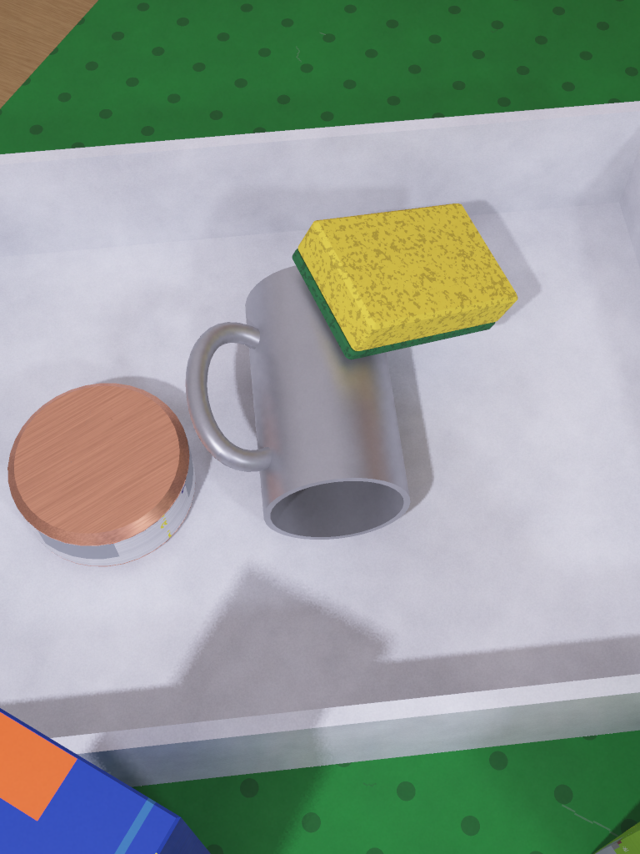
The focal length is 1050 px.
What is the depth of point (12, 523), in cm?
51.3
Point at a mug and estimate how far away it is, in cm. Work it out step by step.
Pixel: (307, 418)
Endpoints: (234, 323), (392, 521)
Span in pixels = sqrt((392 - 234)^2 + (521 - 323)^2) = 253 px
Physical span ≈ 11.9 cm
Distance = focal length * physical span / span in pixels = 1050 * 11.9 / 253 = 49.4 cm
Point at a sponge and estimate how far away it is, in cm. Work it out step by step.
Pixel: (402, 278)
Endpoints: (390, 211), (419, 343)
Span in pixels = sqrt((419 - 390)^2 + (343 - 211)^2) = 135 px
Physical span ≈ 6.5 cm
Distance = focal length * physical span / span in pixels = 1050 * 6.5 / 135 = 50.6 cm
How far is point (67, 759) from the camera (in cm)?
27.1
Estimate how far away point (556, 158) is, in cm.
56.7
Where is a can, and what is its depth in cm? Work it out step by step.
Pixel: (102, 474)
Endpoints: (21, 515), (185, 433)
Span in pixels = sqrt((185 - 21)^2 + (515 - 433)^2) = 183 px
Physical span ≈ 8.3 cm
Distance = focal length * physical span / span in pixels = 1050 * 8.3 / 183 = 47.6 cm
